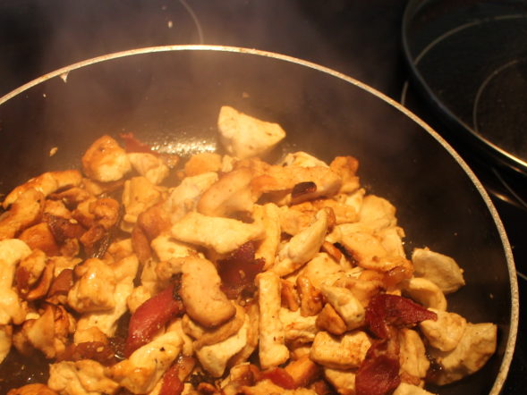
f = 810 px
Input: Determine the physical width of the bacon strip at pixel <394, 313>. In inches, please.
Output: roughly 0.9 inches
